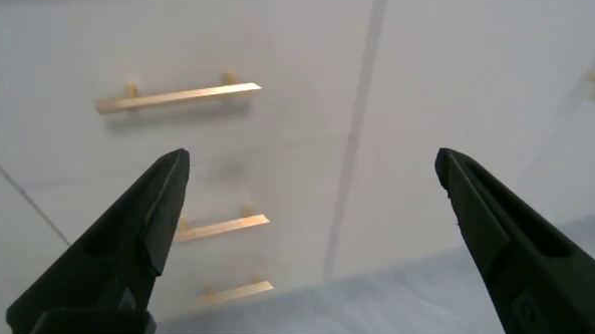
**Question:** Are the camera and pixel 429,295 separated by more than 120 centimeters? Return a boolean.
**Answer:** False

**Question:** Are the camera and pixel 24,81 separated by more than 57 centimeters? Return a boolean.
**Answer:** False

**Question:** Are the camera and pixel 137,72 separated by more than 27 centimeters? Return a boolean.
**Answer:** True

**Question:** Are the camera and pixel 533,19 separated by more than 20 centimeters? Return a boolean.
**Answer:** True

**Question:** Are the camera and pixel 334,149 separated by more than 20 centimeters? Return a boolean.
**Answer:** True

